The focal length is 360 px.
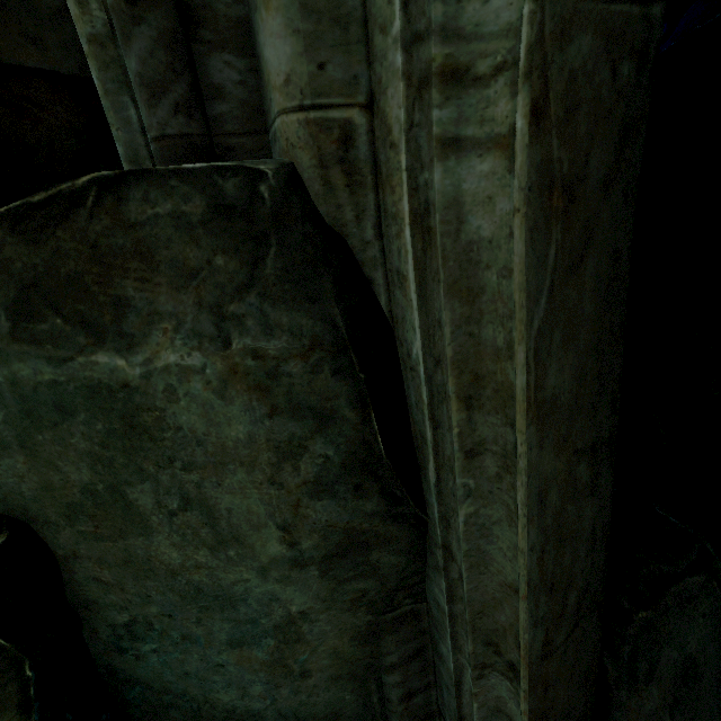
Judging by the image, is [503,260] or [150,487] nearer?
[503,260]

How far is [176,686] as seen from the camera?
4.05 feet

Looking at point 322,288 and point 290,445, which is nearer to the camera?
point 322,288

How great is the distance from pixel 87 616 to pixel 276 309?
1.13 metres

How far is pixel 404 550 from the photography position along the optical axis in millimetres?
1149

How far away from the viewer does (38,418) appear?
0.85 meters

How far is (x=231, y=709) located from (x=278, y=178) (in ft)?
5.73

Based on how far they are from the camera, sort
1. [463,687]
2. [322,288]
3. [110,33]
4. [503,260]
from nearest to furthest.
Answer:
[503,260] < [322,288] < [110,33] < [463,687]

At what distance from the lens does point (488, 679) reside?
120 cm

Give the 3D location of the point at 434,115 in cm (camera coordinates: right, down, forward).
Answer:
(14, -47, 69)

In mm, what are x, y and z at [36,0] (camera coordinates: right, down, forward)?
(-1045, -1161, 1163)

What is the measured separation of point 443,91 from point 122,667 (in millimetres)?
1862

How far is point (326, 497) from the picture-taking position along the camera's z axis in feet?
3.20

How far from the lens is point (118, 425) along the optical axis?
2.83ft

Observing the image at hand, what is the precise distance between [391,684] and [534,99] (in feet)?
6.13

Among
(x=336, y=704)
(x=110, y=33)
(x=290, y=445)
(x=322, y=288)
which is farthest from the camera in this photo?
(x=336, y=704)

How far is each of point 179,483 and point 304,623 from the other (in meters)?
0.67

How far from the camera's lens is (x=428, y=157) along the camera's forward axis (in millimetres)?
736

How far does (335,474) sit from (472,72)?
0.93m

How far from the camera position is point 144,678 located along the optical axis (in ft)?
3.99

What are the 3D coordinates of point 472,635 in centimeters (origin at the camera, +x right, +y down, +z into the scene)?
(35, 86, 113)

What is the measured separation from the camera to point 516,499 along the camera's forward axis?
0.92 metres
